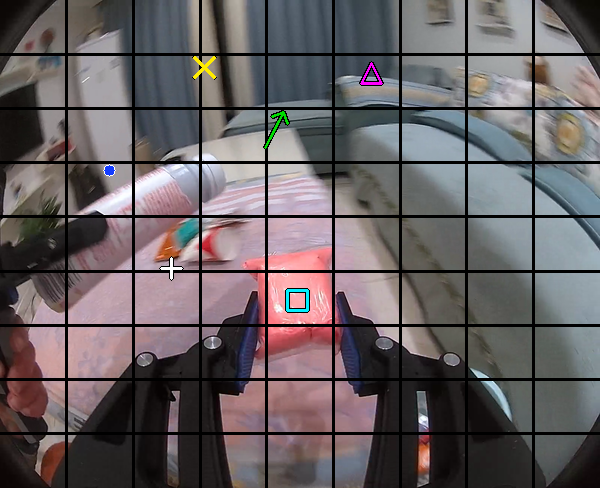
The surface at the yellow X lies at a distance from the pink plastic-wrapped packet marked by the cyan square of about 8.2 feet.
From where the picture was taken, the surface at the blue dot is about 5.4 feet away.
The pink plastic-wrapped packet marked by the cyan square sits 0.3 feet from the camera.
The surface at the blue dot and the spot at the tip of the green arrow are 5.9 feet apart.
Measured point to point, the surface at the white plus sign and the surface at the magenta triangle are 8.3 feet apart.
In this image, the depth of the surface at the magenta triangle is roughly 6.0 feet.
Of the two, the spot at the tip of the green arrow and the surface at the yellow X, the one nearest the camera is the spot at the tip of the green arrow.
